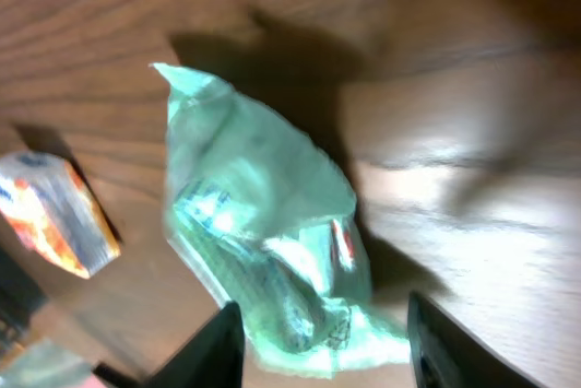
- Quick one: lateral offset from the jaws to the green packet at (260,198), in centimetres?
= left: 1.4
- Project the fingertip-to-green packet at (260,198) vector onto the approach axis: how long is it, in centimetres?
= 1.2
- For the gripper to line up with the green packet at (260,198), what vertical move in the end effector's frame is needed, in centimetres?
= up: 3.2
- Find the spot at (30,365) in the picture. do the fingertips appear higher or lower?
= higher
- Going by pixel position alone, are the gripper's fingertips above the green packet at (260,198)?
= no
